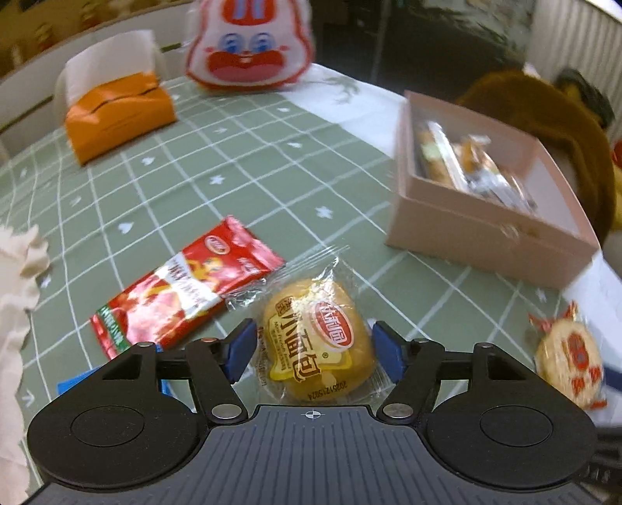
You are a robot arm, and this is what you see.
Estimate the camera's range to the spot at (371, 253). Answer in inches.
It's roughly 9in from the lens.
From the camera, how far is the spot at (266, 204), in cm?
Its depth is about 25cm.
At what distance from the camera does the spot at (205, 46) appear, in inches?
The camera is 13in from the spot at (205, 46).
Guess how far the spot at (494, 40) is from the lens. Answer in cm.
Depth: 115cm.
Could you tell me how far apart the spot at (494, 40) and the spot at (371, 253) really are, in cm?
roughly 195cm
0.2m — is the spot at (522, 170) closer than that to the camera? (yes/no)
No
